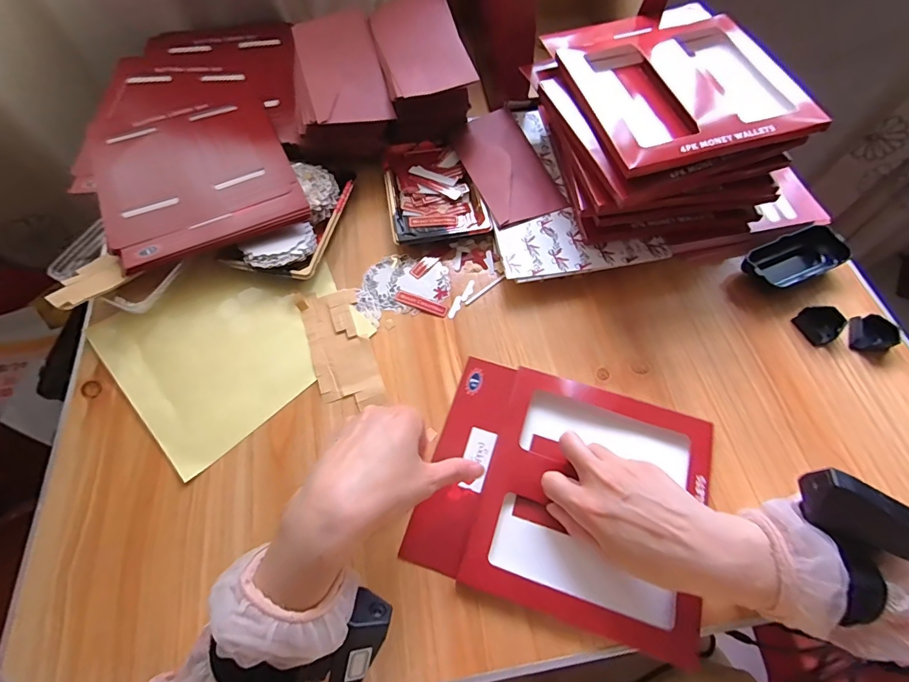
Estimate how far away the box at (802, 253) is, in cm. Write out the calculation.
Opposite edges: (751, 276), (842, 239)
Real span ≈ 10.8 cm
Span in the image = √((842 - 751)² + (276 - 239)²) = 98 px
Focal length ≈ 430 px
Distance from the camera = focal length × real span / span in the image = 430 × 10.8 / 98 = 47.4 cm
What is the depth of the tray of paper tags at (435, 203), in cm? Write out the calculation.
Opposite edges: (389, 213), (489, 213)
Real span ≈ 12.3 cm
Span in the image = 489 - 389 = 100 px
Distance from the camera = focal length × real span / span in the image = 430 × 12.3 / 100 = 52.9 cm
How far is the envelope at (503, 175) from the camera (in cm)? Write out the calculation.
Opposite edges: (478, 117), (535, 218)
Real span ≈ 14.3 cm
Span in the image = √((535 - 478)² + (218 - 117)²) = 116 px
Distance from the camera = focal length × real span / span in the image = 430 × 14.3 / 116 = 53.0 cm
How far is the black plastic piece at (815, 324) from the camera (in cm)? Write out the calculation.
Opposite edges: (803, 308), (834, 341)
Real span ≈ 4.6 cm
Span in the image = √((834 - 803)² + (341 - 308)²) = 45 px
Distance from the camera = focal length × real span / span in the image = 430 × 4.6 / 45 = 44.0 cm
